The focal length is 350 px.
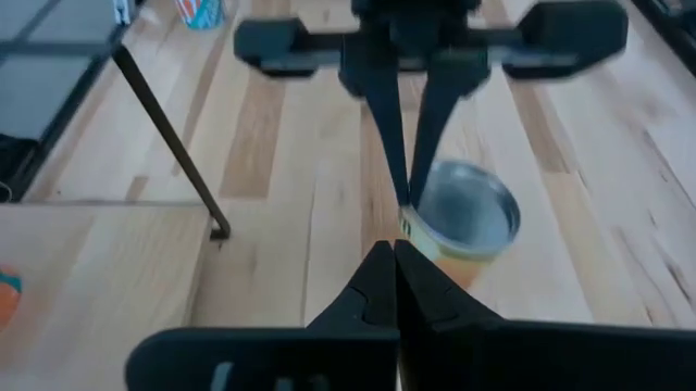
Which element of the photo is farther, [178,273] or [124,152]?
[124,152]

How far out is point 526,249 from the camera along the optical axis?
295 millimetres

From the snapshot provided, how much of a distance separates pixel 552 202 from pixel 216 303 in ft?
0.989

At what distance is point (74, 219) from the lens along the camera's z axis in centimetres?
26.0

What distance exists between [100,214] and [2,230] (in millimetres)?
68

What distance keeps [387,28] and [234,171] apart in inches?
8.63

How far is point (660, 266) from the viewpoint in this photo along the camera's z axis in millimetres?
286

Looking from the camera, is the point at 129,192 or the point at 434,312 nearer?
the point at 434,312

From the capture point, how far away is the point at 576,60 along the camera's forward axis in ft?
0.586

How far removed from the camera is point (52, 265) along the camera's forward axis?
238mm

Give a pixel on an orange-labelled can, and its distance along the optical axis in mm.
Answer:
[462,217], 206 mm

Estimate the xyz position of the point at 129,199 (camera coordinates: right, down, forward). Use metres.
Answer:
(-0.202, 0.001, 0.323)

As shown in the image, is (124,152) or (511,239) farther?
(124,152)

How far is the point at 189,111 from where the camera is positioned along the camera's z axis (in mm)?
389

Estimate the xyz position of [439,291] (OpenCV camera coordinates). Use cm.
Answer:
(1.8, 1.9, 7.1)

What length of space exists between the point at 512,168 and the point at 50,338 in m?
0.381

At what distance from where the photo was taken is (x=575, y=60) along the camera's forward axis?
17.9 cm

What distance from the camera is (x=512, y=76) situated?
20.8cm
